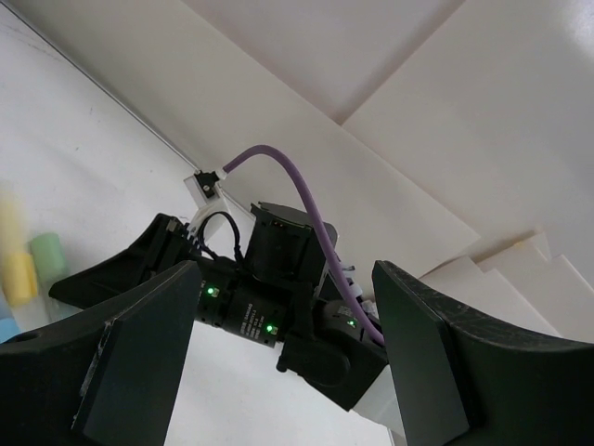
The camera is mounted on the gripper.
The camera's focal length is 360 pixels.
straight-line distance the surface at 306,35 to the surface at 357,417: 701 millimeters
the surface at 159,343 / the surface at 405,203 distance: 805 millimeters
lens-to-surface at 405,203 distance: 852 millimeters
